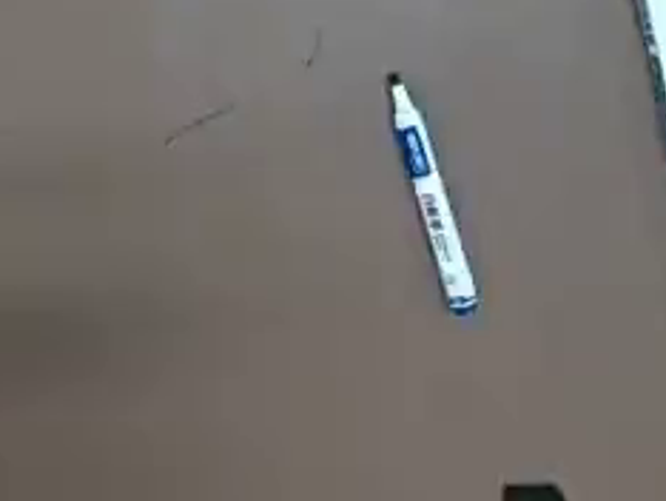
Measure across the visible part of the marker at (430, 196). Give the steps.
True size: about 13.7 cm
Edge pixels: (393, 74), (467, 314)
Size in pixels = sqrt((467 - 393)^2 + (314 - 74)^2) = 251 px
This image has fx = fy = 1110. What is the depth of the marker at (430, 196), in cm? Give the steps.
Distance = focal length * true size / size in pixels = 1110 * 13.7 / 251 = 60.6 cm
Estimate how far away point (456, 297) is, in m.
0.600
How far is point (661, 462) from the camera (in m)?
0.620
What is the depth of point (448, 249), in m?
0.597
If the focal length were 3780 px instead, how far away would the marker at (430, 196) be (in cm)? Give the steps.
Distance = focal length * true size / size in pixels = 3780 * 13.7 / 251 = 206.3 cm
